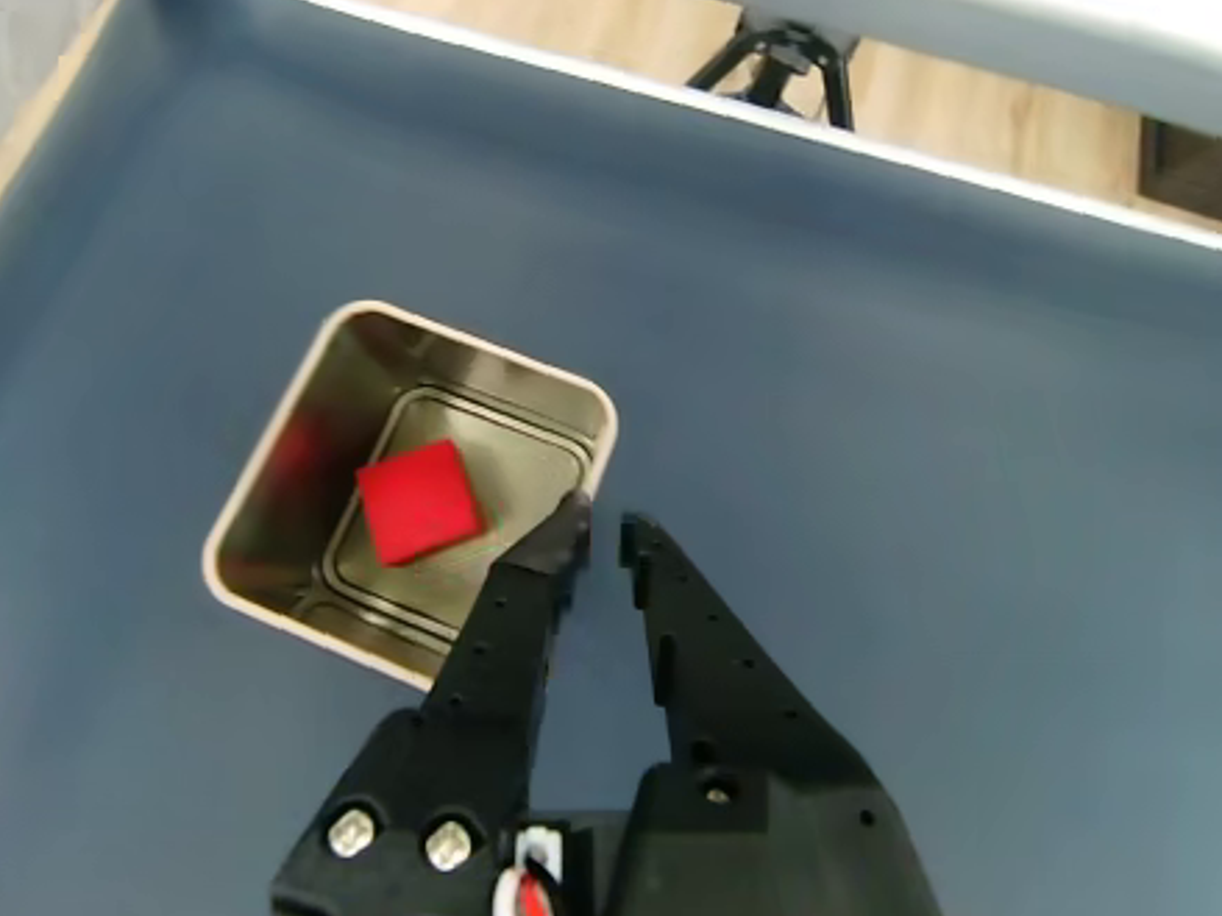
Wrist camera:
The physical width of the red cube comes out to 35 millimetres.
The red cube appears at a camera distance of 222 millimetres.
